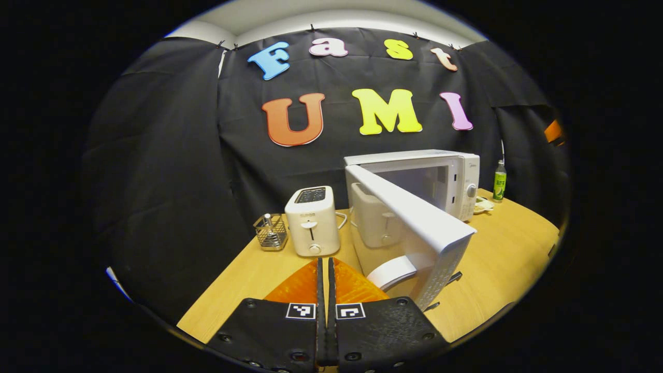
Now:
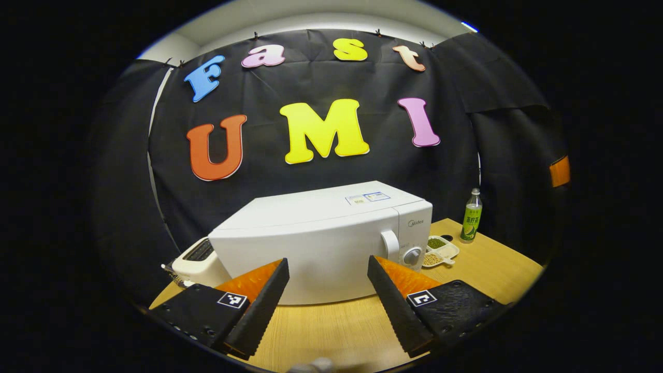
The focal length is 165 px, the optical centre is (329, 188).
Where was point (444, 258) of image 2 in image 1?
[485, 208]
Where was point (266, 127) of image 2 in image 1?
[341, 105]
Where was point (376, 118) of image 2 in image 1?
[424, 106]
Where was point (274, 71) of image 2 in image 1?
[341, 61]
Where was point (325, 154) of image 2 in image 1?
[390, 129]
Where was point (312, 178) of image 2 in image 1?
[381, 147]
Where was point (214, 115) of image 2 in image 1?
[290, 92]
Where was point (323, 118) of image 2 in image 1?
[387, 102]
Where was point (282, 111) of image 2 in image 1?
[353, 93]
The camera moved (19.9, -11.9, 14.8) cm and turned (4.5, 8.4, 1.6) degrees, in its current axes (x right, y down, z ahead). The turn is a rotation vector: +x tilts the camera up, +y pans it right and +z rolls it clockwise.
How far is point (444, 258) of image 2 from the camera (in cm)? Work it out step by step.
Match in image 1: (485, 208)
Lens distortion: too large to triangulate
Depth ≈ 33.3 cm
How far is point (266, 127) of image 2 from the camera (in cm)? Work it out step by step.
Match in image 1: (341, 105)
Lens distortion: too large to triangulate
Depth ≈ 58.8 cm
